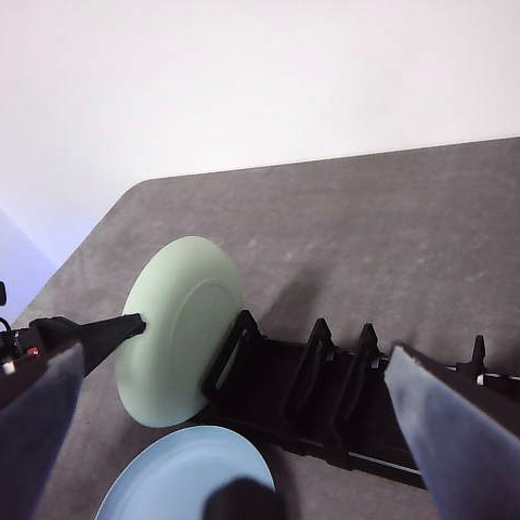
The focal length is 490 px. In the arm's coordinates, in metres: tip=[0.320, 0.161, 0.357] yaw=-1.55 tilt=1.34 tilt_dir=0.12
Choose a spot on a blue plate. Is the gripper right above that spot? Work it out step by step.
Blue plate: pixel (169, 481)
Spot straight below the gripper: below the image
Offset right in the image ~ -0.212 m
Offset up in the image ~ 0.190 m
Image right, in the arm's axes = (cos(yaw), sin(yaw)) = (cos(-1.55), sin(-1.55)) = (0.021, -1.000)
Image up, in the arm's axes = (-sin(yaw), cos(yaw)) = (1.000, 0.021)
Move = offset right * image right + offset up * image up = -0.212 * (0.021, -1.000) + 0.190 * (1.000, 0.021) = (0.186, 0.216) m
Target = tip + move = (0.320, 0.161) + (0.186, 0.216) = (0.506, 0.377) m
Distance to move = sqrt(0.186**2 + 0.216**2) = 0.285 m
Lined up (within 0.02 m)? 0.285 >= 0.02, so no
